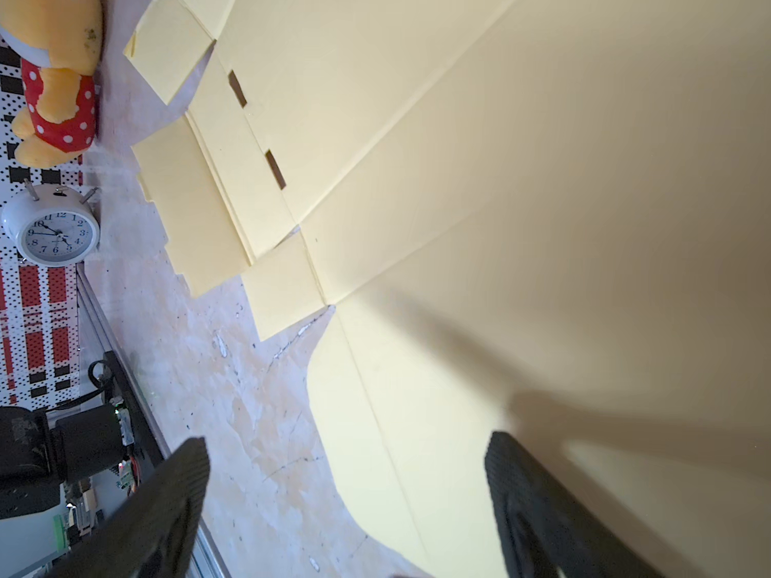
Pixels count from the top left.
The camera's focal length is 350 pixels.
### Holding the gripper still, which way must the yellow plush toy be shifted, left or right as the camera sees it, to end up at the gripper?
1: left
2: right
2

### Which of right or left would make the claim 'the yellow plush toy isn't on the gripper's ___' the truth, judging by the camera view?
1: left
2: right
2

